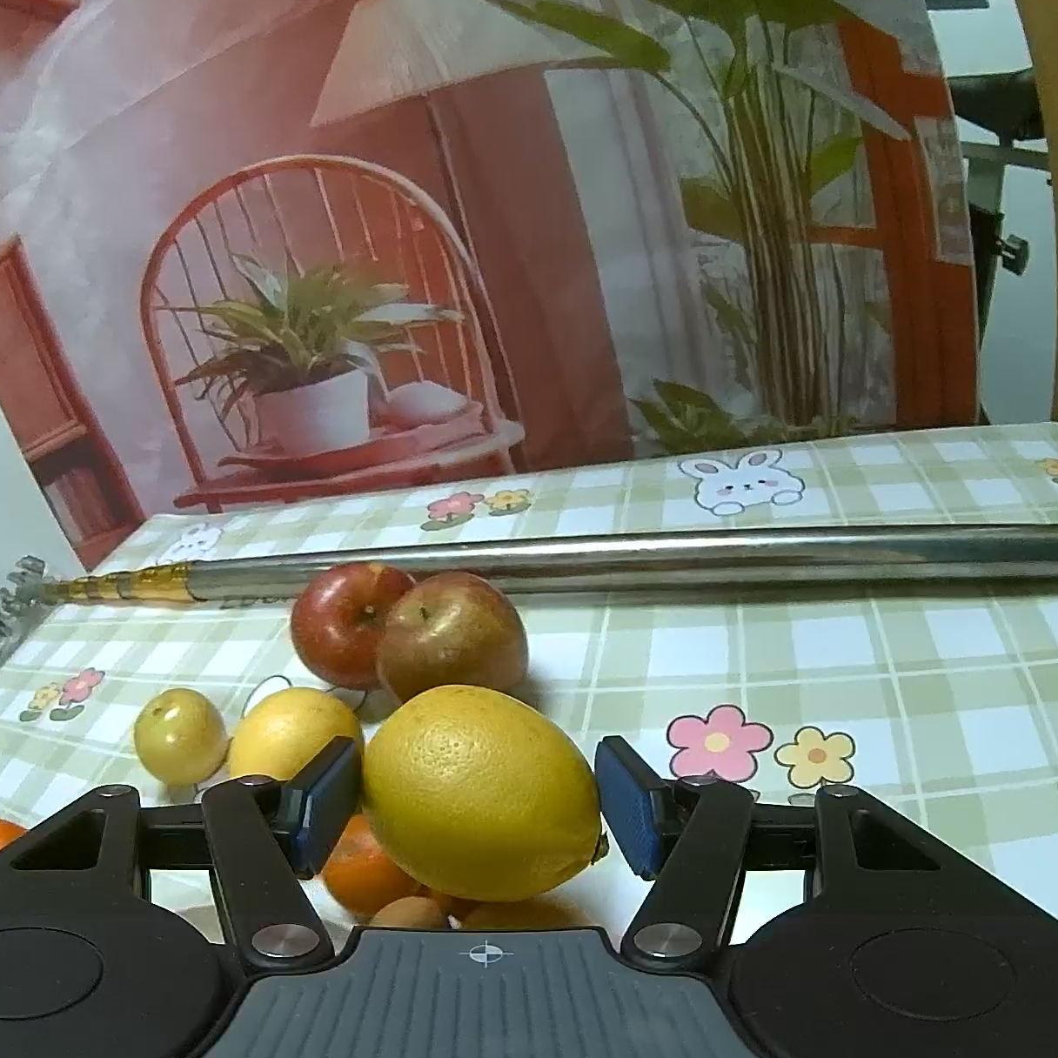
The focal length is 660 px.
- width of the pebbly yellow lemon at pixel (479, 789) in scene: 2.0 in
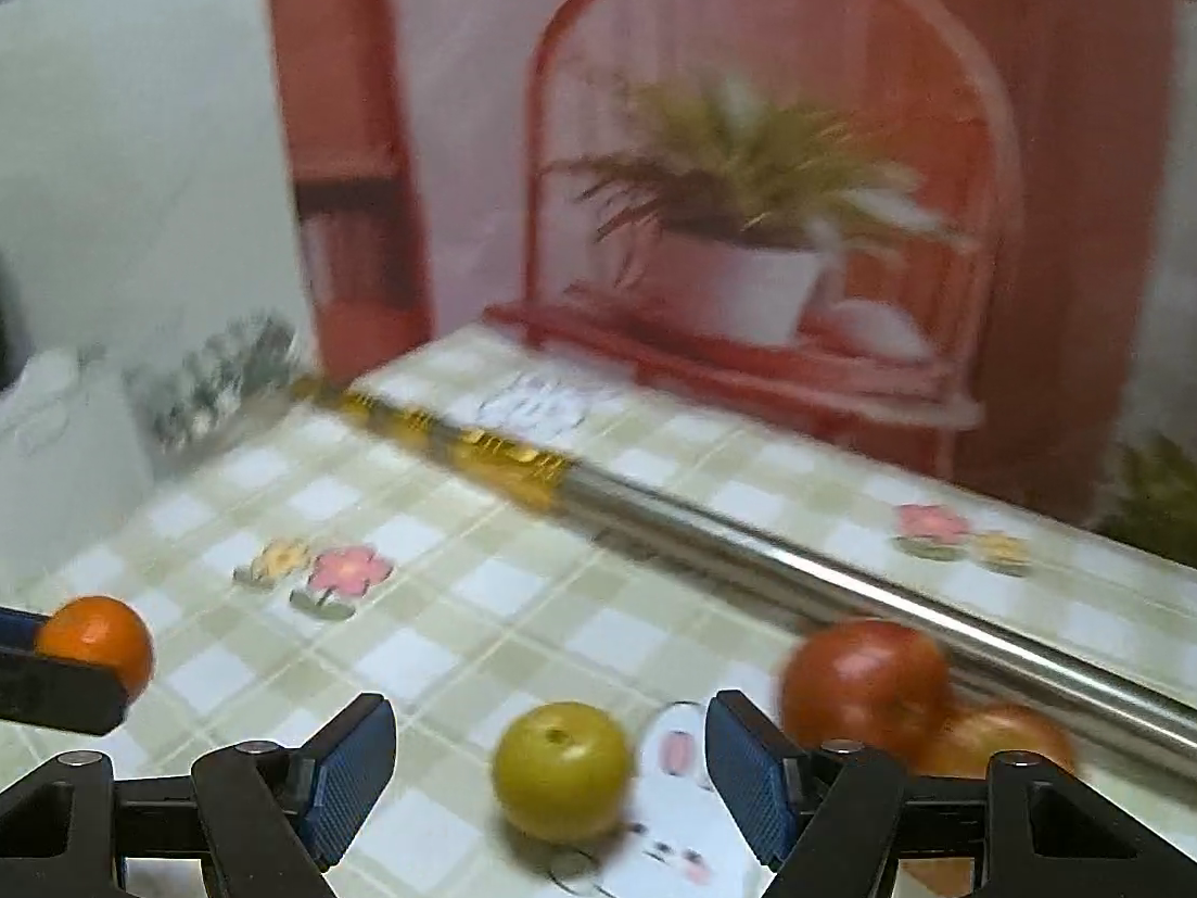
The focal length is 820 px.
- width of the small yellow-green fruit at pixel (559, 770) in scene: 1.8 in
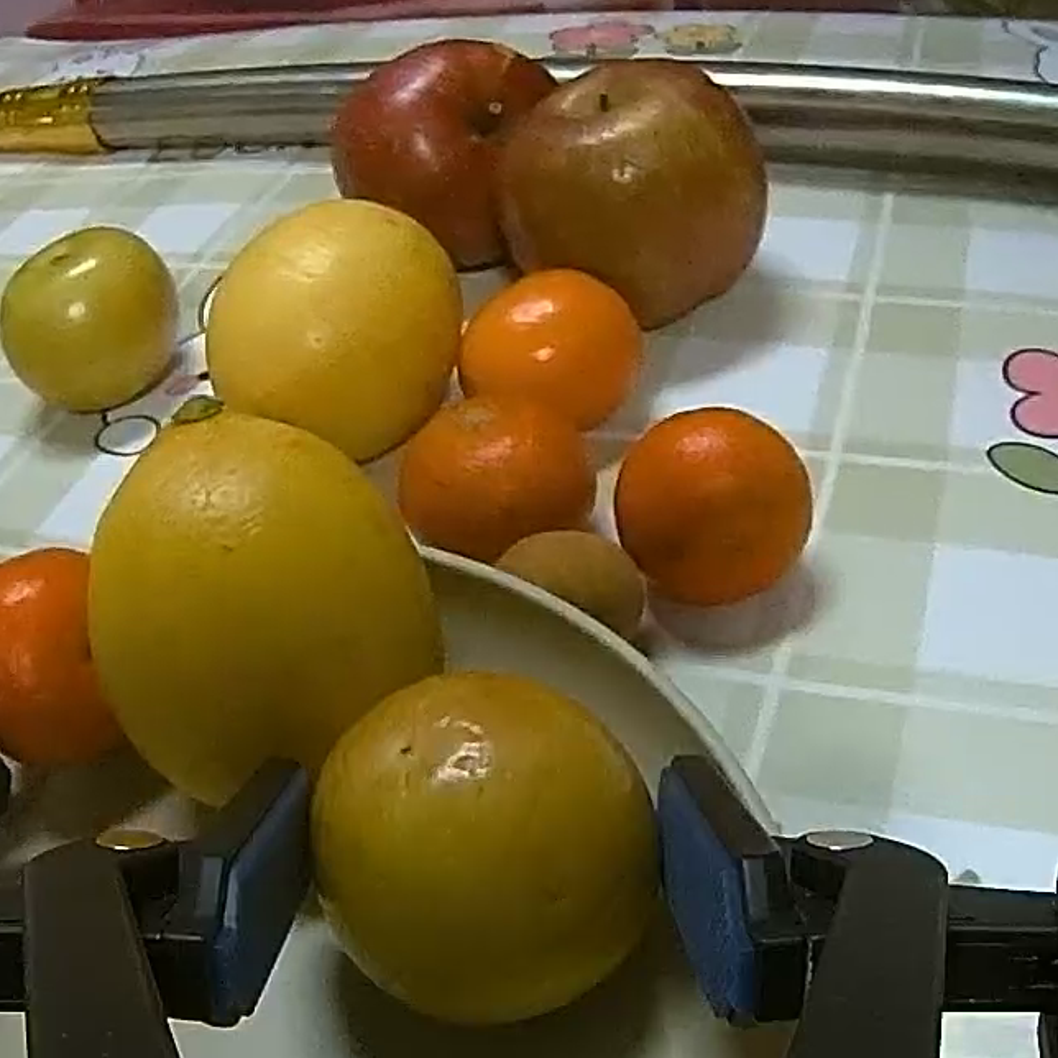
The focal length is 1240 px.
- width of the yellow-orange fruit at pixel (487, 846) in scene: 1.5 in
